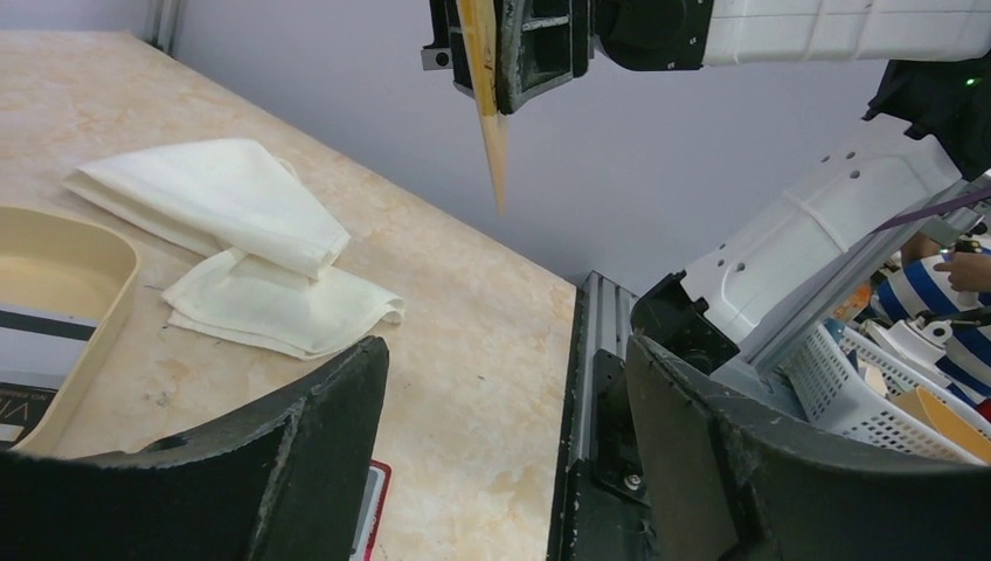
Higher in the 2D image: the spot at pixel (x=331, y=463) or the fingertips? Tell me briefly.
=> The fingertips are higher in the 2D image.
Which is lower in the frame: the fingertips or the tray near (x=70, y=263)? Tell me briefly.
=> In the frame, the fingertips appear lower than the tray near (x=70, y=263).
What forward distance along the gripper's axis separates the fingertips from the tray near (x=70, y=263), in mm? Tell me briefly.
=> 144 mm from the fingertips.
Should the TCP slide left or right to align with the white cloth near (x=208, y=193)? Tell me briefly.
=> From what I can see, left.
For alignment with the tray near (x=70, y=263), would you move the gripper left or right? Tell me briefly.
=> The tray near (x=70, y=263)? left.
